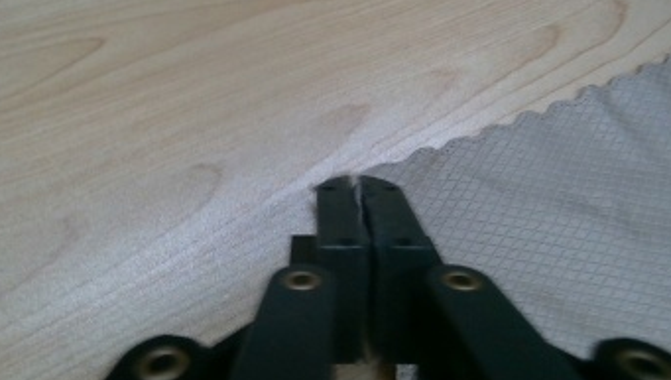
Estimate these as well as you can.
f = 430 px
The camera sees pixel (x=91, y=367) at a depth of 10.1 cm.
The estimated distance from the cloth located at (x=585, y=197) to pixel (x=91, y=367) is 13.0 cm.
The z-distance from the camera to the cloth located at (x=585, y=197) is 11.0 cm.
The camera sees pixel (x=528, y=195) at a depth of 10.6 cm.
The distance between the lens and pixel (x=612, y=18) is 16.7 cm.
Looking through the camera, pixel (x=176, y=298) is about 10.9 cm away.
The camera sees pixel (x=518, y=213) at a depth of 10.3 cm.
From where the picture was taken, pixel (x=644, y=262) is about 10.4 cm away.
